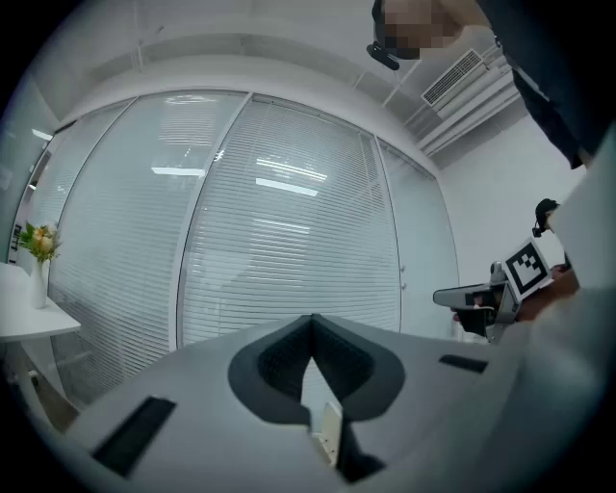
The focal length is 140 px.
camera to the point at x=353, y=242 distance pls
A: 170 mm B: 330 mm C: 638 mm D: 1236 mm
C
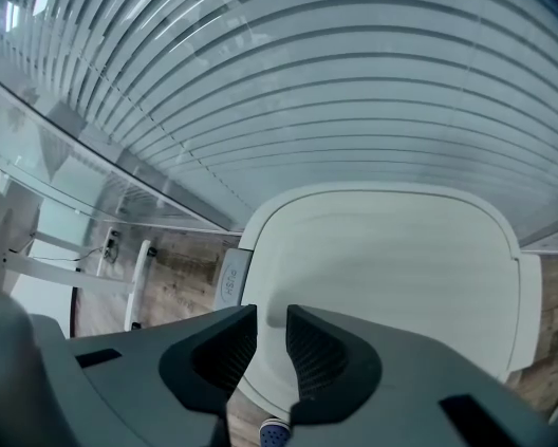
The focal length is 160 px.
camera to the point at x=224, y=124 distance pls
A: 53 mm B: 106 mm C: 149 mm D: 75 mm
C
